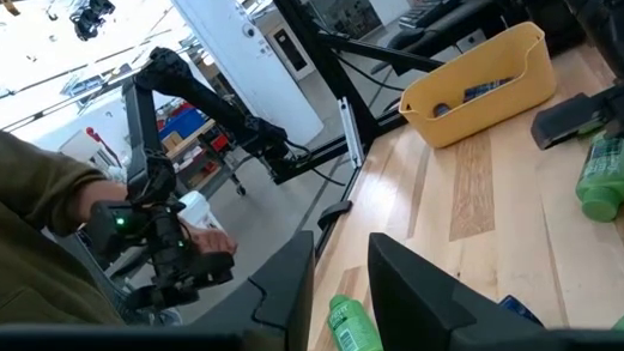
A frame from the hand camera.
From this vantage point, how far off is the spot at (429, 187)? ~51.4 cm.
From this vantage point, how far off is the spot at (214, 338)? ~3.5 cm.
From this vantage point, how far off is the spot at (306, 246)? ~9.5 cm.
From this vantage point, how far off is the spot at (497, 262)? ~33.4 cm.
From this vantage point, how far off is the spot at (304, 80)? ~542.0 cm.
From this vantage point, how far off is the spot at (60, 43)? ~407.8 cm.
